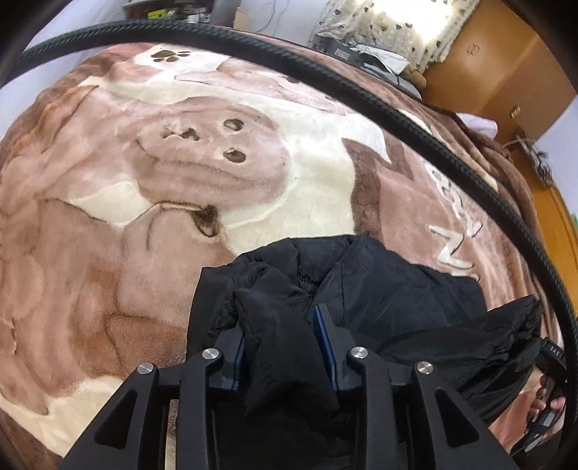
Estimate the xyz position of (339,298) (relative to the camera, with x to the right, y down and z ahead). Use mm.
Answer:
(45, 39, 188)

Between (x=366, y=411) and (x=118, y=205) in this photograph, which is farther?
(x=118, y=205)

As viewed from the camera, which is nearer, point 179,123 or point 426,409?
point 426,409

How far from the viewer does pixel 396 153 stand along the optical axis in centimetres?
43.6

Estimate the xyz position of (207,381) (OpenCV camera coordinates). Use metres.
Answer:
(-0.028, 0.044, 0.065)

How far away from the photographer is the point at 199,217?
0.773ft

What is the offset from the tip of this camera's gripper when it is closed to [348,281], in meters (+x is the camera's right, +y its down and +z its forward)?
(0.057, -0.009, 0.072)

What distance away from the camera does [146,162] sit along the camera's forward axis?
233 millimetres

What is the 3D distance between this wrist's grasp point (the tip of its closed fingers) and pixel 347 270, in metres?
0.101

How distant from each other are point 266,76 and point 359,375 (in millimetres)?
606

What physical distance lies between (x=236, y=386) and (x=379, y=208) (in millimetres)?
336

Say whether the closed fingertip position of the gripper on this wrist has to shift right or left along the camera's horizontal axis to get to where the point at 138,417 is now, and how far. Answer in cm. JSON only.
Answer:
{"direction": "left", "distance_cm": 4.4}

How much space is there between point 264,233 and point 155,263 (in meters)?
0.126

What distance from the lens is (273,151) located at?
311mm

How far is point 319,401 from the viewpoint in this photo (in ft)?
0.231

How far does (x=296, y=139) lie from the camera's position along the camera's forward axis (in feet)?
1.119

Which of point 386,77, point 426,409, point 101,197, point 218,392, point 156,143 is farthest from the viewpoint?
point 386,77

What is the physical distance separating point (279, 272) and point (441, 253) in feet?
1.119

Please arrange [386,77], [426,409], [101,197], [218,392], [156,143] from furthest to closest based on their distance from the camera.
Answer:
[386,77]
[156,143]
[101,197]
[218,392]
[426,409]

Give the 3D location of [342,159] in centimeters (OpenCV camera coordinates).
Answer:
(9.5, -16.1, 35.3)

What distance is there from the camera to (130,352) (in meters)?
0.163

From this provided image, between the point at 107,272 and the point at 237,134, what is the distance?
26.3cm

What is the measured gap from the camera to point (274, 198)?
279mm

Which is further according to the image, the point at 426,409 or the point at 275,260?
the point at 275,260

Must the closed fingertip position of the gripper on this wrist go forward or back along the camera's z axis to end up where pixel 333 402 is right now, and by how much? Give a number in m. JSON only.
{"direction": "back", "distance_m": 0.062}

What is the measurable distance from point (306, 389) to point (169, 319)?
168 mm

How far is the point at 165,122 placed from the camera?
270 mm
